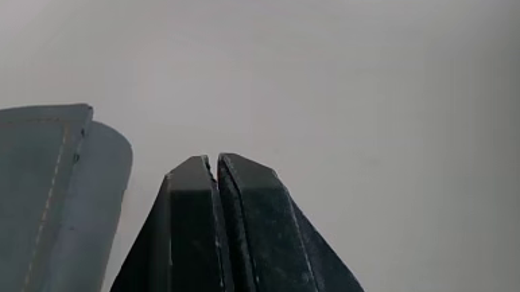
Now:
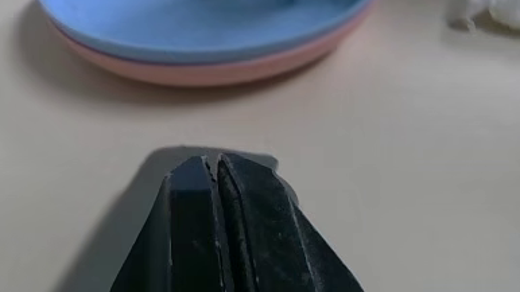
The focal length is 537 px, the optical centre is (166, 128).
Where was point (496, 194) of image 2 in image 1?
[339, 89]
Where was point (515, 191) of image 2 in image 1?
[357, 82]
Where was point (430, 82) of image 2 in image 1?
out of view
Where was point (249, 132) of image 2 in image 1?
[86, 75]
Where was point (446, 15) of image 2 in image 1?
out of view
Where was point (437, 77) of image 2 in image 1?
out of view
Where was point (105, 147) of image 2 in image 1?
out of view
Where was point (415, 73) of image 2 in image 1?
out of view
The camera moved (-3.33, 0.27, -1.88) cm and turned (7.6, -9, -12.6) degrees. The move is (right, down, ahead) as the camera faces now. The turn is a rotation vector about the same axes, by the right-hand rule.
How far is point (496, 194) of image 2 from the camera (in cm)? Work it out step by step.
Match in image 1: (339, 89)
Lens distortion: small
Without the rotation = (339, 89) rotated by (-7.6, 9, 12.6) degrees = (435, 211)
Disparity in x = 435 - 496 = -61 px
Pixels from centre = 435 - 166 = 269 px
Depth = (focal length * move right - pixels from centre * move ahead) / disparity = (537 * (-3.33) - 269 * (-1.88)) / (-61) = (-1788.21 - (-505.72)) / (-61) = -1282.49 / (-61) = 21.0 cm
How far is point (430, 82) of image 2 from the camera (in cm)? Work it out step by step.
Match in image 1: out of view, so can't triangulate
Depth ~ 25.4 cm
